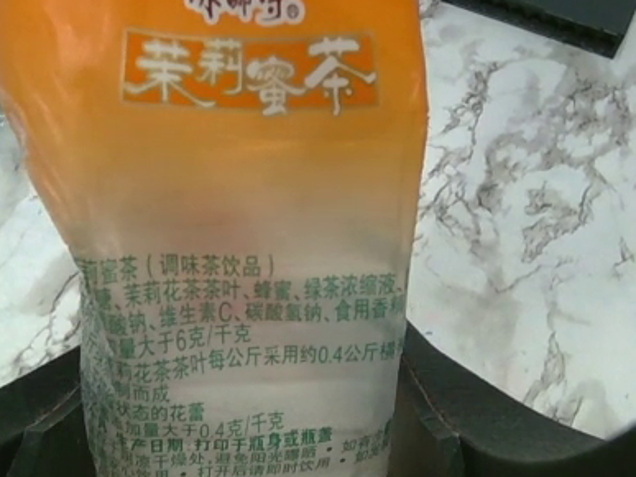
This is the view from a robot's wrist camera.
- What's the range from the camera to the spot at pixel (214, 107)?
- Approximately 6.4 centimetres.
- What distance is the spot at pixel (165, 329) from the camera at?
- The camera is 7.3 centimetres from the spot at pixel (165, 329).
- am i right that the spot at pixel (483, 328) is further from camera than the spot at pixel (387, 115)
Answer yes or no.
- Yes.
